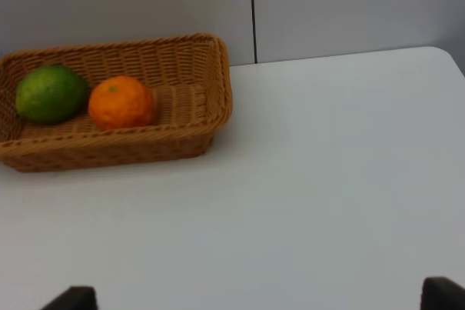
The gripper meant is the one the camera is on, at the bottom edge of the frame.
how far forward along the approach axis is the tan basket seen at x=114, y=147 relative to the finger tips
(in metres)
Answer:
Roughly 0.369 m ahead of the tips.
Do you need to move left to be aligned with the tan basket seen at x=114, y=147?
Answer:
Yes.
